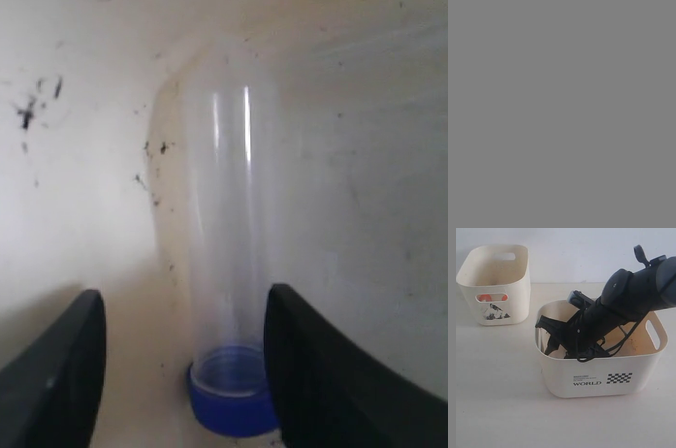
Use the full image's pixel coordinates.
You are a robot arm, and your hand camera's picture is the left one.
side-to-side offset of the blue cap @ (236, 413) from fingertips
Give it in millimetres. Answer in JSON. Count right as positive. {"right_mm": 16}
